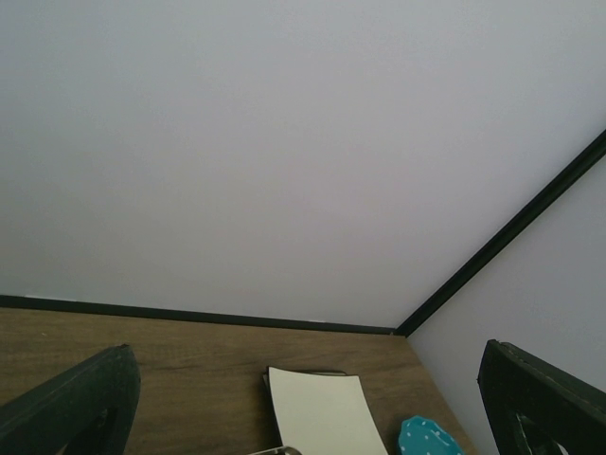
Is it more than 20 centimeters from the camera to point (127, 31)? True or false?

True.

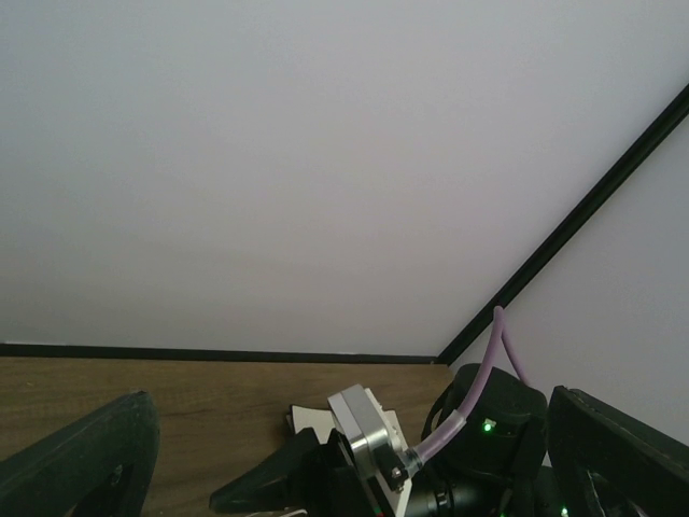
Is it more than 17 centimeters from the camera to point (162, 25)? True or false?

True.

